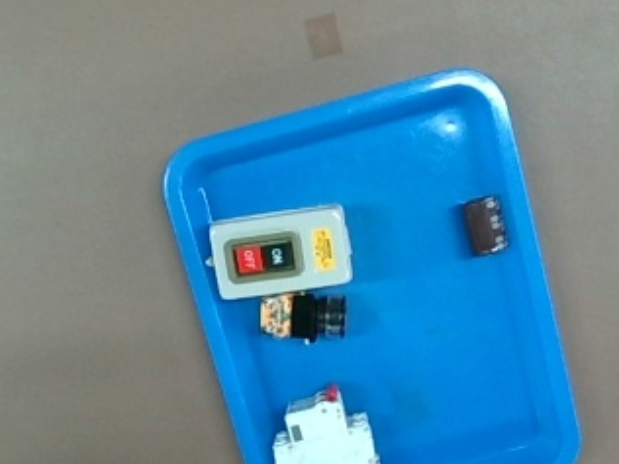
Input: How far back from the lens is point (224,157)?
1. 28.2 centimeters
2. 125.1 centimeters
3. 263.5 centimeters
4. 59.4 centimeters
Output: 4
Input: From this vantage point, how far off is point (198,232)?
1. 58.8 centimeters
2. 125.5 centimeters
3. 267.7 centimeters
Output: 1
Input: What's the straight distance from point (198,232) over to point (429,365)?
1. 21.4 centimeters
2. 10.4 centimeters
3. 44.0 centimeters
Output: 1
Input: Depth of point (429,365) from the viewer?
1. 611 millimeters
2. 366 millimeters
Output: 1
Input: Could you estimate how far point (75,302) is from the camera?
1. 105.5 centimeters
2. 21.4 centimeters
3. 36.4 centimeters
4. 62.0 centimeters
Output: 4
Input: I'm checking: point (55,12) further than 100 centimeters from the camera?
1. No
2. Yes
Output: 1
